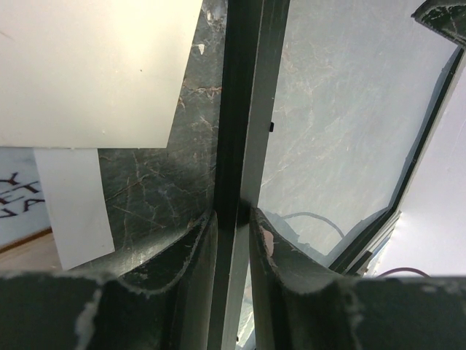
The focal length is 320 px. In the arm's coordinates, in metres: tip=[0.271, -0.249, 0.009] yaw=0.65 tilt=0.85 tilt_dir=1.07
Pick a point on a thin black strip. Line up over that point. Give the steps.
Thin black strip: at (341, 264)
Spot straight below the gripper: (229, 215)
Error right in the picture: about 0.221 m
Error up in the picture: about -0.225 m
Picture right, in the arm's axes = (cos(yaw), sin(yaw)) = (cos(0.65), sin(0.65)) = (0.796, 0.605)
Picture up, in the arm's axes = (-sin(yaw), cos(yaw)) = (-0.605, 0.796)
Move = error right * picture right + error up * picture up = 0.221 * (0.796, 0.605) + (-0.225) * (-0.605, 0.796) = (0.312, -0.045) m
New position = tip + move = (0.271, -0.249) + (0.312, -0.045) = (0.583, -0.294) m
Distance to move = sqrt(0.312^2 + (-0.045)^2) = 0.315 m
Lined up before the move (within 0.02 m)? 0.315 >= 0.02, so no
